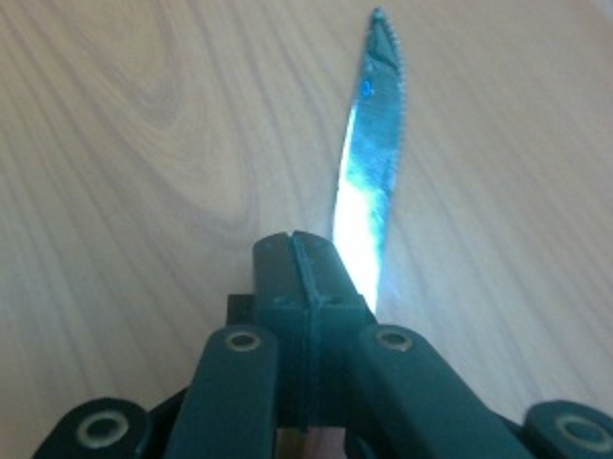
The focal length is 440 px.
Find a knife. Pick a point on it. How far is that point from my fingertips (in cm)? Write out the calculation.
Where the fingertips would meet: pixel (283, 269), depth ≈ 11.2 cm
Knife: pixel (376, 116), depth ≈ 12.9 cm
Ahead = object depth - fingertip depth = 12.9 - 11.2 = 1.7 cm
Right of the fingertips ≈ 2.9 cm
Down from the fingertips ≈ -4.4 cm
Straight-line distance = √(ahead² + right² + down²) = √(1.7² + 2.9² + (-4.4)²) = 5.5 cm
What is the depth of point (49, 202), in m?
0.13
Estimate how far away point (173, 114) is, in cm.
13.5
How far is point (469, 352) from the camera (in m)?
0.12
